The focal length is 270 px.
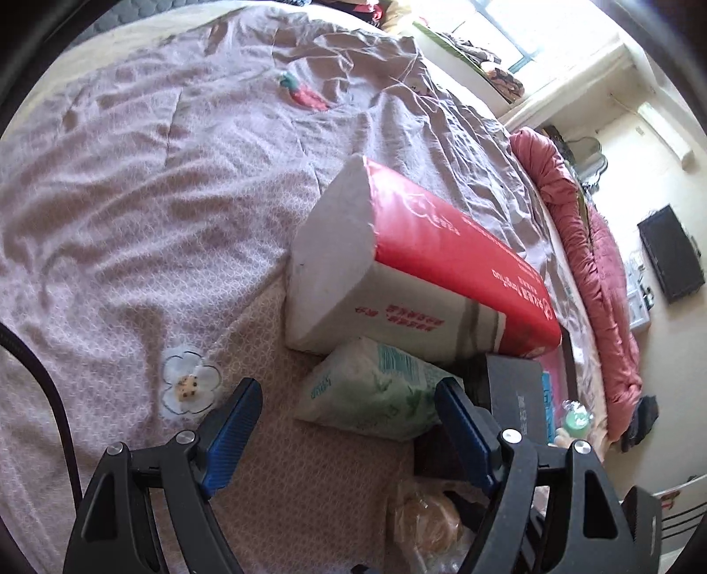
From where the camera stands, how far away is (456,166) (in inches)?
14.08

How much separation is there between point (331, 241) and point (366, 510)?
5.68 inches

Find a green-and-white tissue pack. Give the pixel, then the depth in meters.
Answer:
(376, 393), 0.102 meters

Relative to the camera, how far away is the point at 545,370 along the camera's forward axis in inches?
11.40

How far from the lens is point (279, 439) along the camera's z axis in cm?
11.7

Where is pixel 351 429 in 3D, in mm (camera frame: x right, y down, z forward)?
(0, 60, 125)

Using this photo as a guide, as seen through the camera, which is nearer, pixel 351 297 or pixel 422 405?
pixel 351 297

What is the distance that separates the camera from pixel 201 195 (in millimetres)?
130

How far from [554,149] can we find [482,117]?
0.500 metres

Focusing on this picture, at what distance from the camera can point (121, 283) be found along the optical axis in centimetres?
9.5

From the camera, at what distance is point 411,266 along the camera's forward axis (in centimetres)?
8.7

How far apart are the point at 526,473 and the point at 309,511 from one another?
0.106 m

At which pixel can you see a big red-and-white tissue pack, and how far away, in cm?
(420, 265), 8.9 cm

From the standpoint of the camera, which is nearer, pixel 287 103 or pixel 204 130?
pixel 204 130

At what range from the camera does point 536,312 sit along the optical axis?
138 mm

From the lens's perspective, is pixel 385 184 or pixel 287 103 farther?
pixel 287 103

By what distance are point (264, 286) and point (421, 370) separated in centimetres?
9.1

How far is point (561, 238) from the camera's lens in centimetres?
74.3

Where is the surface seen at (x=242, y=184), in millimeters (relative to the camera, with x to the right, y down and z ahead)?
(-68, -78, 148)
